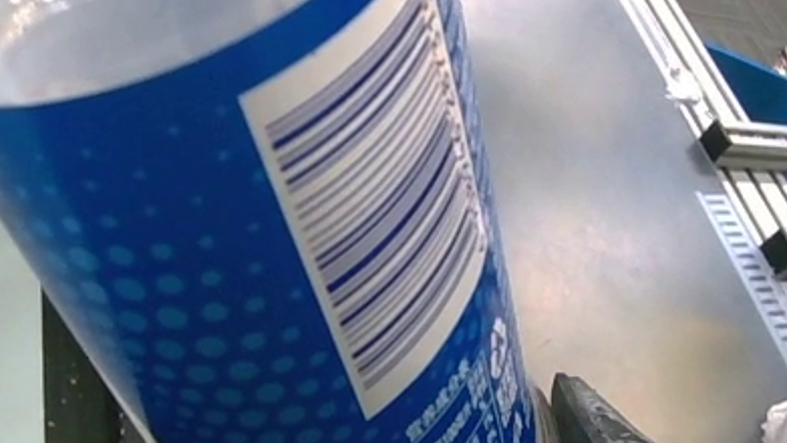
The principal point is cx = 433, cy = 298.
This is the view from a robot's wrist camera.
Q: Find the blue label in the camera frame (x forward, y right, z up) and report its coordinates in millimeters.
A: [64, -14, 5]
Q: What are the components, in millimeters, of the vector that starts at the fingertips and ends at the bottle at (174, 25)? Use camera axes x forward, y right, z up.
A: [-95, -16, 37]
